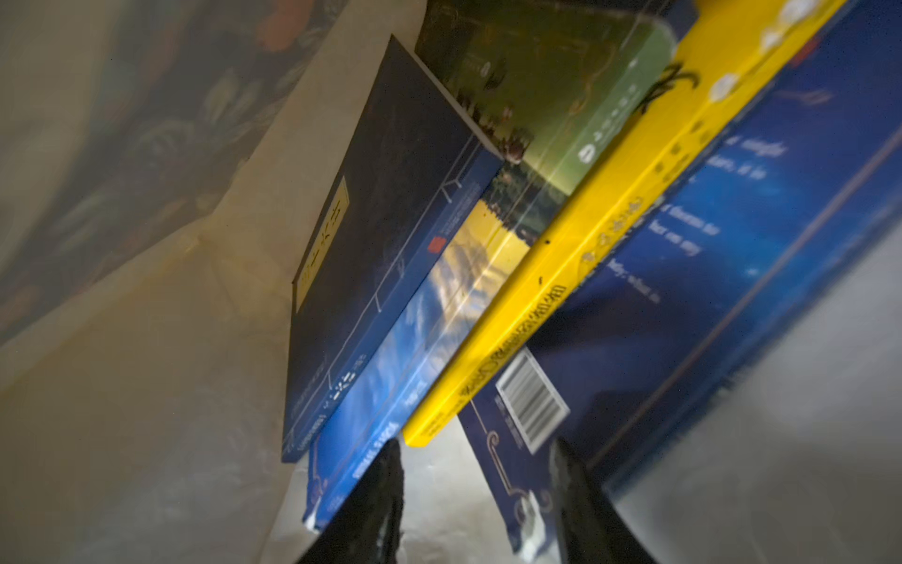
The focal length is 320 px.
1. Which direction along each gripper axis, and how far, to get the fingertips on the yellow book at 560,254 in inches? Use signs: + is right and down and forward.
1.0, -2.1, 0.7
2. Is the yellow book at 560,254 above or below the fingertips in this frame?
above
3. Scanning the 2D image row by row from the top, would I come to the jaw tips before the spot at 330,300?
no
